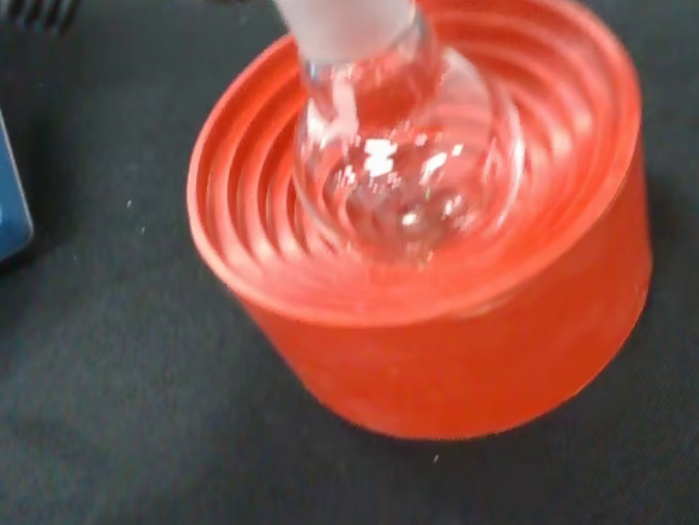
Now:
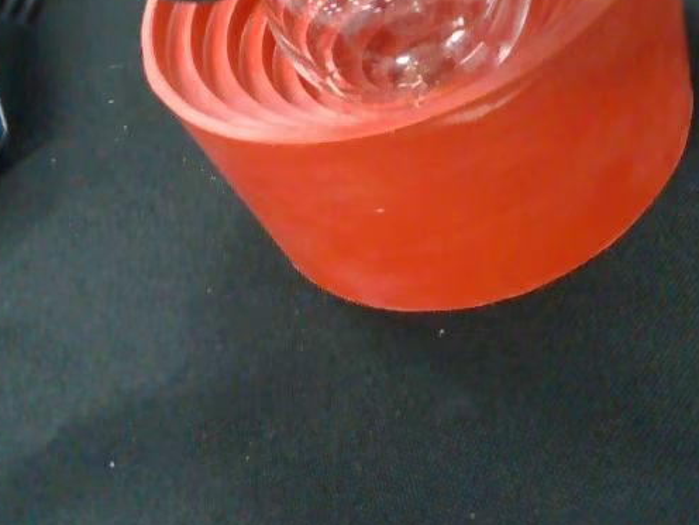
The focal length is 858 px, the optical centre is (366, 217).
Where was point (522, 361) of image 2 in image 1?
[504, 493]
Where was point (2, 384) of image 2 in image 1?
[35, 480]
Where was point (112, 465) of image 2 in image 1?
out of view
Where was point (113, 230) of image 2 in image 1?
[135, 335]
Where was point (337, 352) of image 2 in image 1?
[343, 471]
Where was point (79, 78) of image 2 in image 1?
[97, 176]
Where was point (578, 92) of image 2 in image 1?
[562, 289]
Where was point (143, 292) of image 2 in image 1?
[165, 399]
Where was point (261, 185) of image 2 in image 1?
[290, 341]
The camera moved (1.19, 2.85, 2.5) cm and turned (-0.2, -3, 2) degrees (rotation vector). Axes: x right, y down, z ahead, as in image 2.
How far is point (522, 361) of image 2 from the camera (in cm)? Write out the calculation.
Match in image 1: (504, 493)
Lens distortion: small
Corrected for the turn = (504, 493) rotated by (0.2, 3, -2) degrees = (560, 487)
Disparity in y = 487 − 361 = 126 px
Pixels from centre = 487 − 217 = 270 px
Depth = (focal length × move down − pixels from centre × move ahead) ÷ disparity = (858 × 2.85 − 270 × 2.5) ÷ 126 = (2445.3 − 675) ÷ 126 = 1770.3 ÷ 126 = 14.0 cm
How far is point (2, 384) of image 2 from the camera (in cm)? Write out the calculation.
Match in image 1: (35, 480)
Lens distortion: small
Corrected for the turn = (35, 480) rotated by (0.2, 3, -2) degrees = (95, 482)
Disparity in y = 482 − 384 = 98 px
Pixels from centre = 482 − 217 = 265 px
Depth = (focal length × move down − pixels from centre × move ahead) ÷ disparity = (858 × 2.85 − 265 × 2.5) ÷ 98 = (2445.3 − 662.5) ÷ 98 = 1782.8 ÷ 98 = 18.2 cm
